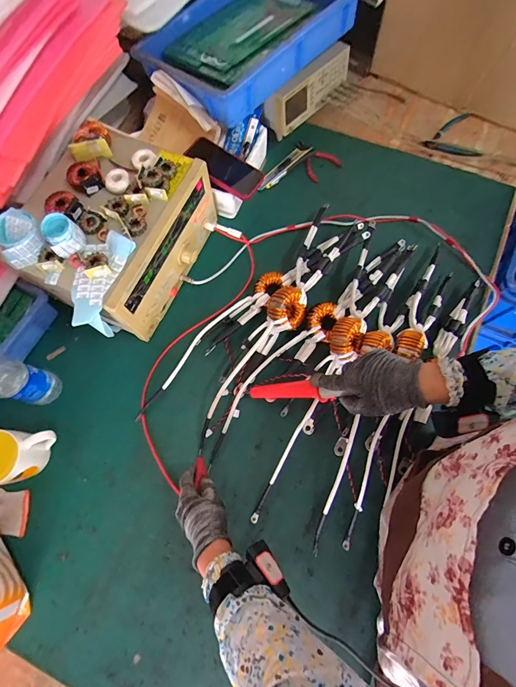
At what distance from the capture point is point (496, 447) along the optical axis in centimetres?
26.6

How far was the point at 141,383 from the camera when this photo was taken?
66.4 centimetres

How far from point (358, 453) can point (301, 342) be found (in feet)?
0.753

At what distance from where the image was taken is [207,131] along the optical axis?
0.688 meters

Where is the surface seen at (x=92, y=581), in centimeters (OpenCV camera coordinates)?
(-27.6, 39.6, 53.9)

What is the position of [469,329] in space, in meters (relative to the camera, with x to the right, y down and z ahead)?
(0.411, -0.027, 0.639)

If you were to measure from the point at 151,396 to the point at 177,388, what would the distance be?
0.050 meters

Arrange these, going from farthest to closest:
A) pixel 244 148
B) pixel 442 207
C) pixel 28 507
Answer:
pixel 442 207 > pixel 244 148 > pixel 28 507

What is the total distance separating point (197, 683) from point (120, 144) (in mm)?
912

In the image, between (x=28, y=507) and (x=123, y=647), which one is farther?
(x=28, y=507)

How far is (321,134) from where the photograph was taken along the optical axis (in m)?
0.850

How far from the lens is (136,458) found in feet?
2.027

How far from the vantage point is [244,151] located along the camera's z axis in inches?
28.66

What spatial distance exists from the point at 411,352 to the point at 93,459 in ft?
2.009

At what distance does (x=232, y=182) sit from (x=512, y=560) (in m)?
0.820

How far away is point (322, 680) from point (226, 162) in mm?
854

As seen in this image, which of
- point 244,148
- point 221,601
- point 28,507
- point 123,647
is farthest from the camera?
point 244,148

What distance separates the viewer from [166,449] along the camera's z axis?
1.987 feet

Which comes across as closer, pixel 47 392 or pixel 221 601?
pixel 221 601

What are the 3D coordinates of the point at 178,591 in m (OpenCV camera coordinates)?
(-0.131, 0.408, 0.533)

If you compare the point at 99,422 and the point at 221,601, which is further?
the point at 99,422

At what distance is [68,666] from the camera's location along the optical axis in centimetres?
50.7

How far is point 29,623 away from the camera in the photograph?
52.2cm
